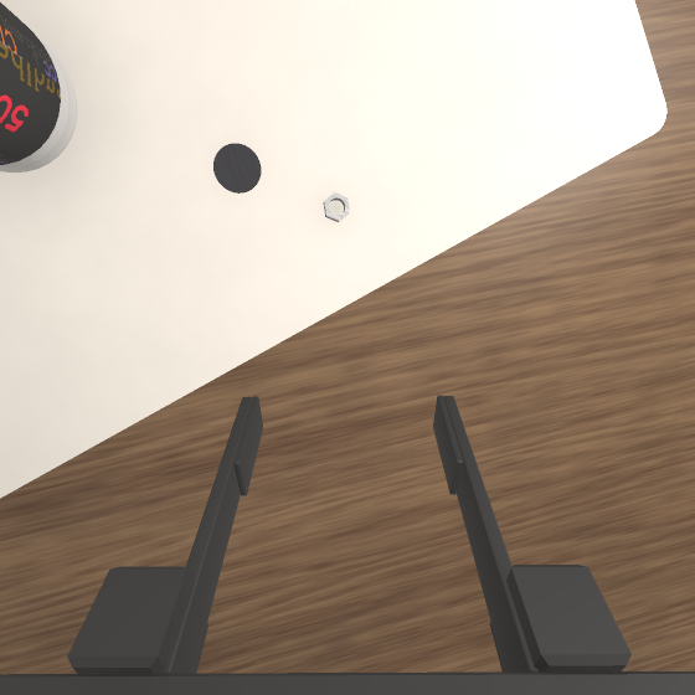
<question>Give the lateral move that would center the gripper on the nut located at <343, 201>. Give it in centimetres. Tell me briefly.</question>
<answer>Looks like 0.2 centimetres to the left.</answer>
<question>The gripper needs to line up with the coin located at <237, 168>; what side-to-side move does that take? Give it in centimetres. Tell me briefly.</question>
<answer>Maybe 5.7 centimetres to the left.</answer>
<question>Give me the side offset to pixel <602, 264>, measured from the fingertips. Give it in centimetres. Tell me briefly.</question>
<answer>15.8 centimetres to the right to line up with pixel <602, 264>.</answer>
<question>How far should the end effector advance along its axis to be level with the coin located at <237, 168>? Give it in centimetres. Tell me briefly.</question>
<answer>14.1 centimetres or so.</answer>
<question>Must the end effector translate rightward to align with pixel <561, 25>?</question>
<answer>Yes</answer>
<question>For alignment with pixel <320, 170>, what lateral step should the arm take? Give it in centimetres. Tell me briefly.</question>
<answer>1.4 centimetres to the left or so.</answer>
